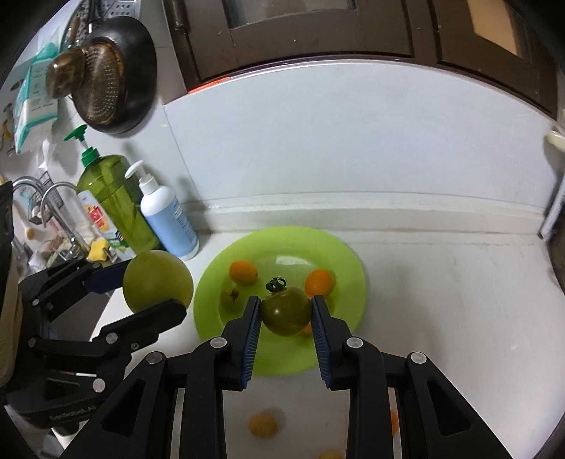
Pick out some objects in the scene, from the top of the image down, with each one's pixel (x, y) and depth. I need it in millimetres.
- green dish soap bottle: [111, 201]; 251 mm
- blue white pump bottle: [160, 206]; 280 mm
- green plate: [291, 253]; 318 mm
- small orange fruit: [242, 272]; 279 mm
- small orange fruit: [320, 281]; 247 mm
- small yellow fruit: [231, 298]; 255 mm
- small yellow fruit: [329, 301]; 249 mm
- small yellow fruit: [263, 425]; 149 mm

